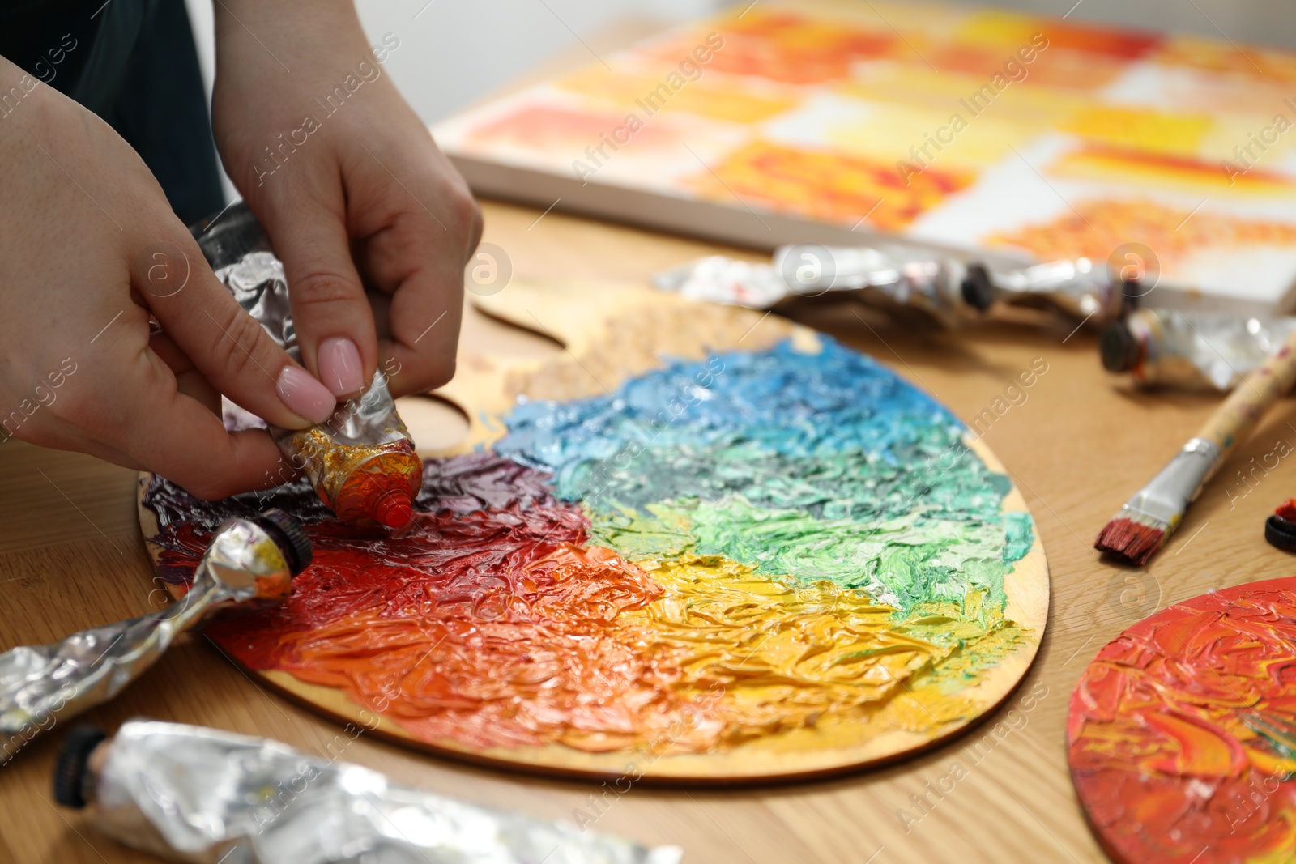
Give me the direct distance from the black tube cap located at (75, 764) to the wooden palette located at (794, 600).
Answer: 18.5 cm
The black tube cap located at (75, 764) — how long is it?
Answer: 1.9 cm
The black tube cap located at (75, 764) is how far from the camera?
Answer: 39.5 cm
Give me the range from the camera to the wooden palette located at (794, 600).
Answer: 47.0 cm
